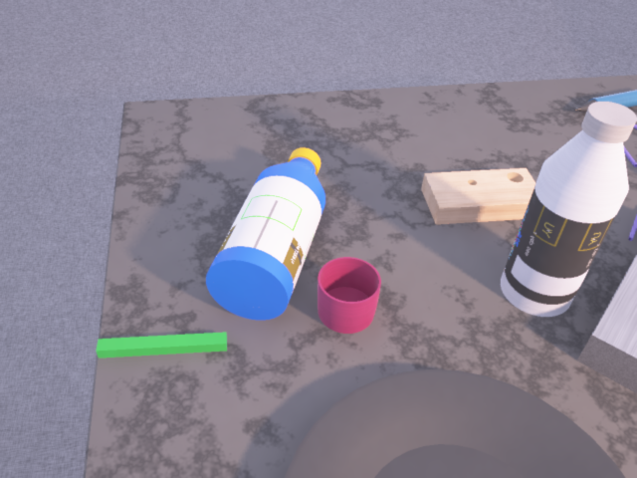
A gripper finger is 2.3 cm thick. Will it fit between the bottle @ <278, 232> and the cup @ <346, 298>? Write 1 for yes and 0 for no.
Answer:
0
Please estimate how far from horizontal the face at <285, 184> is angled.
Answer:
5°
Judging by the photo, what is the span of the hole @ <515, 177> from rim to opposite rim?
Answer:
1.6 cm
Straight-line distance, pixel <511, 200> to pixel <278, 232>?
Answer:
23.7 cm
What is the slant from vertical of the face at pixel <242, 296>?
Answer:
0°
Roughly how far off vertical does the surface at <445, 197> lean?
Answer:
90°
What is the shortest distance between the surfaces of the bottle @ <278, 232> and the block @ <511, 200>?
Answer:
10.3 cm
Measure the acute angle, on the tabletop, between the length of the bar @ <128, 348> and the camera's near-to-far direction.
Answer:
82°
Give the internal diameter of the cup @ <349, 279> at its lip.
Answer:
4.5 cm
